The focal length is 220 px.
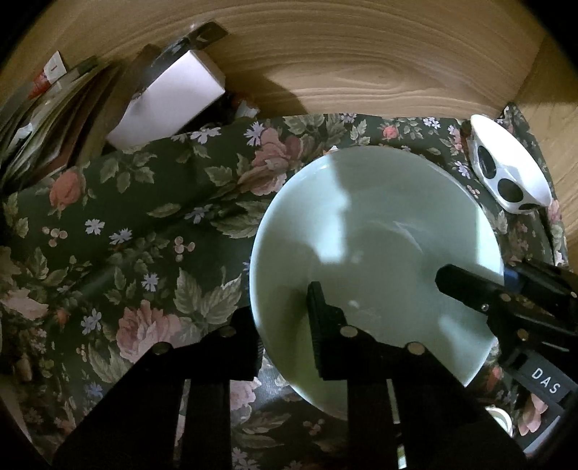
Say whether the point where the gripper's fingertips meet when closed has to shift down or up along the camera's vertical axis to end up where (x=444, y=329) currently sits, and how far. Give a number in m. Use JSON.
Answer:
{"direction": "down", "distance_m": 0.028}

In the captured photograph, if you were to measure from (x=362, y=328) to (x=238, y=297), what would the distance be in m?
0.078

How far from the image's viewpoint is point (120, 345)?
0.363 feet

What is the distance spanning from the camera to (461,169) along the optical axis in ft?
0.620

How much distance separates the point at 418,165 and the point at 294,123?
0.281 feet

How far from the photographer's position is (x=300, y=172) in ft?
0.354

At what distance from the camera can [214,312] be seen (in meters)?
0.126

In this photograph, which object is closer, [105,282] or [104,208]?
[104,208]

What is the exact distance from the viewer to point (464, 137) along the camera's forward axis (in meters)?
0.211

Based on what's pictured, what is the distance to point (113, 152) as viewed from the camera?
0.070 m

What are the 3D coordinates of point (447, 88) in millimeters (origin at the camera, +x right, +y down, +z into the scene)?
(192, -176, 174)

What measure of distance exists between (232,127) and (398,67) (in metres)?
0.181

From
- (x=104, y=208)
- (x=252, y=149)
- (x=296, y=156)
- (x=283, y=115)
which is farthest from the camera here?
(x=283, y=115)

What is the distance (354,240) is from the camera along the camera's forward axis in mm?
142

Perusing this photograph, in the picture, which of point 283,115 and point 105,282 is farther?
point 283,115

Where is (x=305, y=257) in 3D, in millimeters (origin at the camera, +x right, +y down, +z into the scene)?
(9, 14, 130)

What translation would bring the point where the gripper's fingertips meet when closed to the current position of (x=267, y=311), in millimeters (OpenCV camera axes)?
(-9, -1, -39)

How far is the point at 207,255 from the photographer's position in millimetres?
140

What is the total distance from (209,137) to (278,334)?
0.334ft

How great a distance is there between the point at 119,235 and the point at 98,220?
0.66 inches

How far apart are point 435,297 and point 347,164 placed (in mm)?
108

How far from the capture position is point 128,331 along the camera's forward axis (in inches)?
4.56

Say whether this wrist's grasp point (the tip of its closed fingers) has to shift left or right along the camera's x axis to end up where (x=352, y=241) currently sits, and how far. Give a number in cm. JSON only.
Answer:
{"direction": "right", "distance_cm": 4.2}

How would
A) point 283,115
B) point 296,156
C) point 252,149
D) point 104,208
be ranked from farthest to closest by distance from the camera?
point 283,115 → point 296,156 → point 252,149 → point 104,208

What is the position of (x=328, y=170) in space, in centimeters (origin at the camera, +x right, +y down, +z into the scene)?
(2.1, -3.4, 11.7)

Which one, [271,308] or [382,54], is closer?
[271,308]

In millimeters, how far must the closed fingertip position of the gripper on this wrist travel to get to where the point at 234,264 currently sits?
38
